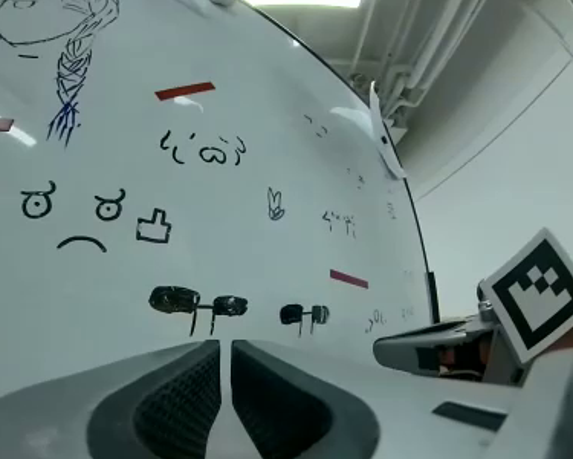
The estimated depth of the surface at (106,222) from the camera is 12 cm.
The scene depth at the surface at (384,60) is 218 cm.
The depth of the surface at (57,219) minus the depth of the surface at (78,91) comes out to -2 cm.
